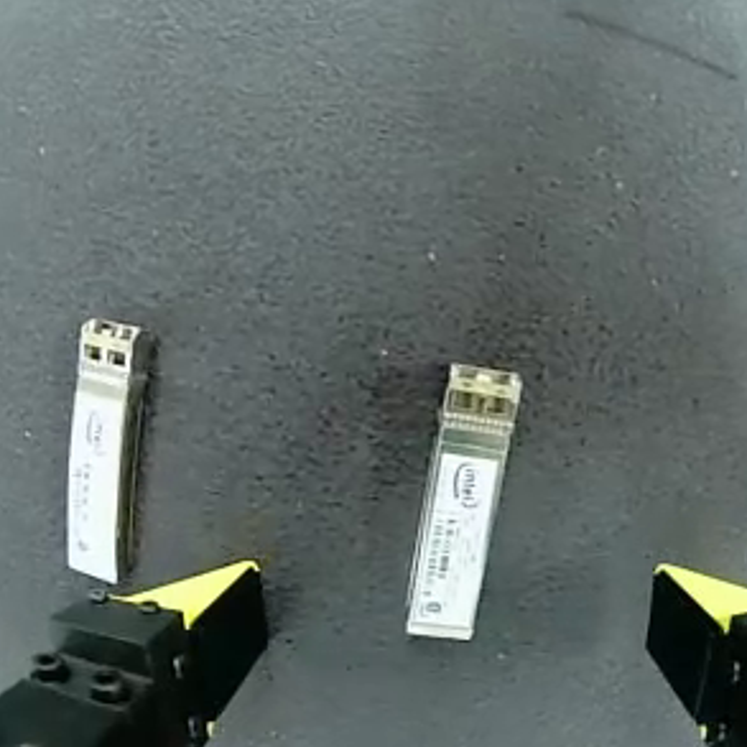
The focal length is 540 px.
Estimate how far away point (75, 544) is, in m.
0.095
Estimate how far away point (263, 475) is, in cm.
10.7
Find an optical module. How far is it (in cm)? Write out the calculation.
Pixel: (465, 498)
Edges: (423, 497), (496, 510)
Apparent size = sqrt((496 - 423)**2 + (510 - 497)**2) = 74 px
Real size ~ 1.5 cm
Depth = focal length * real size / apparent size = 540 * 1.5 / 74 = 10.9 cm
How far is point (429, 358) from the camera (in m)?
0.111
